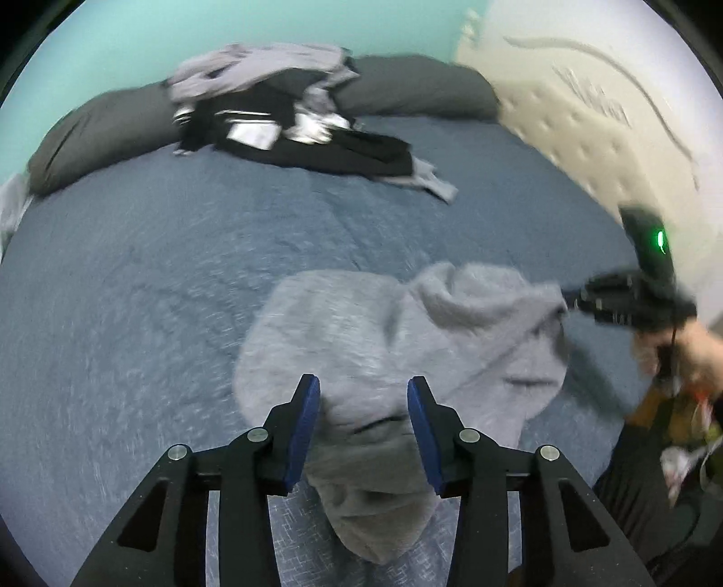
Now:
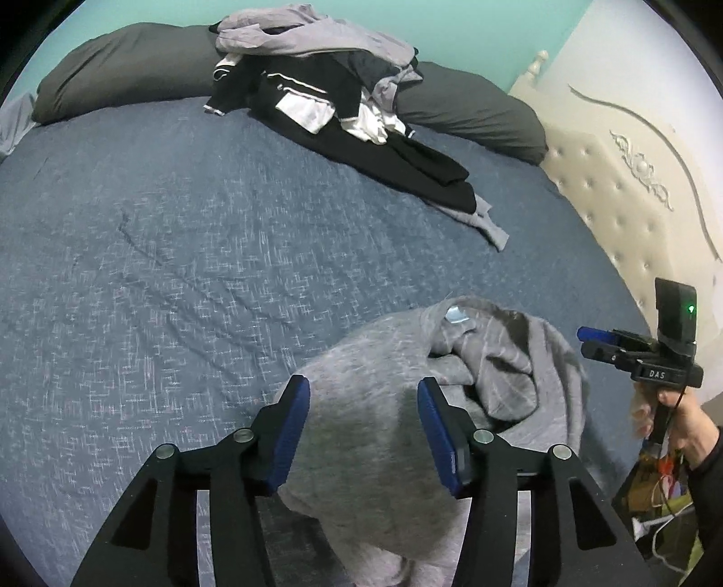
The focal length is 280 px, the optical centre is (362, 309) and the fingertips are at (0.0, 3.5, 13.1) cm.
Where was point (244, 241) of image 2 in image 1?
[220, 242]
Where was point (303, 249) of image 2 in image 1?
[264, 237]
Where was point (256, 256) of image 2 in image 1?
[230, 250]
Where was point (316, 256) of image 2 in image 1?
[274, 239]
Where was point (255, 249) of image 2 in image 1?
[229, 245]
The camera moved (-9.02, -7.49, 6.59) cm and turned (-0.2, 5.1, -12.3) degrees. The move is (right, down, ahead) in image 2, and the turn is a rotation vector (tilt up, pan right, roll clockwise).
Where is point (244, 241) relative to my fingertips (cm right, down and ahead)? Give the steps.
Same point in image 1: (220, 242)
Lens distortion: too large to triangulate
Depth ≈ 29.9 cm
Right of the camera ≈ -13.9 cm
Down from the camera ≈ -8.0 cm
From the fingertips = (right, down, depth) - fingertips = (-13.9, -8.0, 29.9) - (0.0, 3.5, 13.1) = (-13.9, -11.5, 16.8) cm
Between the fingers? no
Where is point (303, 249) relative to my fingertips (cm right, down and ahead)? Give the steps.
Same point in image 1: (264, 237)
Lens distortion: too large to triangulate
Depth ≈ 32.4 cm
Right of the camera ≈ -7.1 cm
Down from the camera ≈ -7.2 cm
From the fingertips = (right, down, depth) - fingertips = (-7.1, -7.2, 32.4) - (0.0, 3.5, 13.1) = (-7.1, -10.7, 19.3) cm
Between the fingers? no
